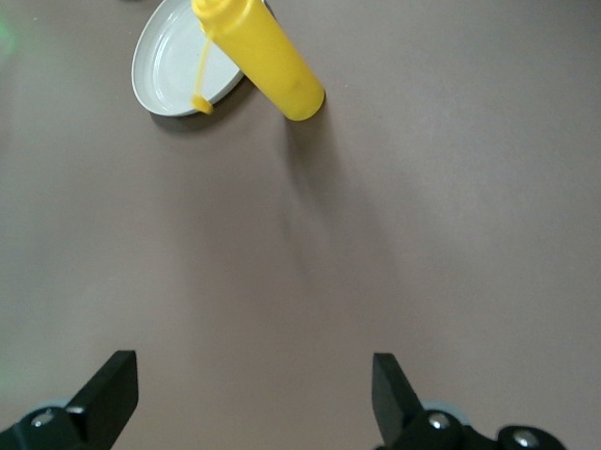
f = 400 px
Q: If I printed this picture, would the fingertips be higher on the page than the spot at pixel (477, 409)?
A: yes
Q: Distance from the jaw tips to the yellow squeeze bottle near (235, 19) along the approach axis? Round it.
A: 0.12m
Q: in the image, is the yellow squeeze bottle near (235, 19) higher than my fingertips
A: yes
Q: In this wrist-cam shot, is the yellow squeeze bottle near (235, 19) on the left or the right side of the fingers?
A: left
